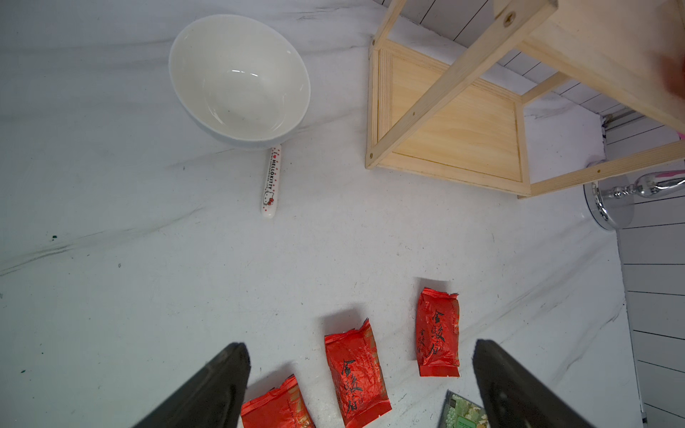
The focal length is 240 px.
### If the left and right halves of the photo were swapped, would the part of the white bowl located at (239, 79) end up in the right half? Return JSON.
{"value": "yes"}

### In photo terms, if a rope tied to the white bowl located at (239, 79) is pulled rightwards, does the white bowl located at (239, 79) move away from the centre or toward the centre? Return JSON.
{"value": "toward the centre"}

